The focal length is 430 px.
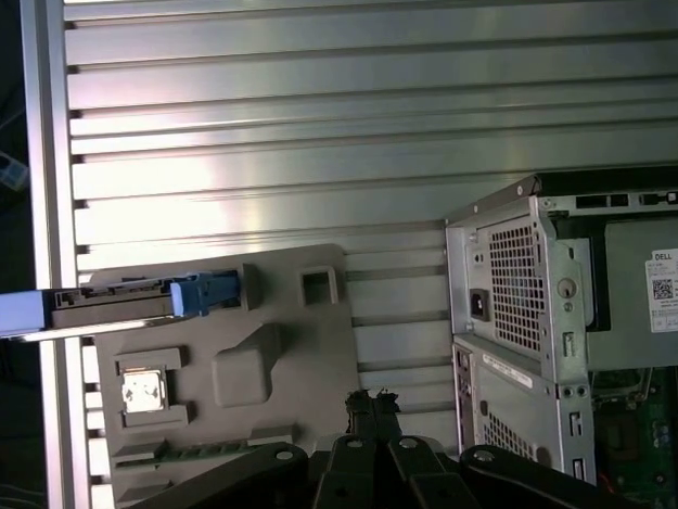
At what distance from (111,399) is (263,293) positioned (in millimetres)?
156

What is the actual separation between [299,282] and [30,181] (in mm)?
256

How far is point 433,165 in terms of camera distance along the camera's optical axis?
0.38 meters

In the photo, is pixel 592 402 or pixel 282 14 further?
pixel 282 14

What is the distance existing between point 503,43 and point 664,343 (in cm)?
28.8

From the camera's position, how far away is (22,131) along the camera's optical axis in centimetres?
116.7

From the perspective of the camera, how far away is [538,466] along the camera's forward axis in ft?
0.34

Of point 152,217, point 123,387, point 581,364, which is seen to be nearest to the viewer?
point 581,364

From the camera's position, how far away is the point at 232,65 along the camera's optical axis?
14.84 inches

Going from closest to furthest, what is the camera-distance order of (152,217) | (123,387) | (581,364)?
(581,364) → (123,387) → (152,217)

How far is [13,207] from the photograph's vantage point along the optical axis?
114.9cm

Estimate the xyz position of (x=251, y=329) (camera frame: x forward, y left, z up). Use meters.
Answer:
(0.363, 0.074, -0.063)

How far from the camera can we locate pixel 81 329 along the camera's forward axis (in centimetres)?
21.6

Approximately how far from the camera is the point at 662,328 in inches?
8.65

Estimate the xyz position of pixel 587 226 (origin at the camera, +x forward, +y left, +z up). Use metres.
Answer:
(0.209, -0.122, 0.014)

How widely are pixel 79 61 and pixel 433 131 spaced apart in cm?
31.7

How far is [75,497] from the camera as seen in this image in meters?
0.36

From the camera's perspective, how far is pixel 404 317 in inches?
14.70

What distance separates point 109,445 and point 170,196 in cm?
21.7

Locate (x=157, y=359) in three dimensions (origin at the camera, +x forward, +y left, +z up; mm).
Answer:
(351, 149, -87)

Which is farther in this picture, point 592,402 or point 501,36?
point 501,36

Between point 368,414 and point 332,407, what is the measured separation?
23.1 centimetres

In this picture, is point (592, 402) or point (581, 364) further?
point (592, 402)
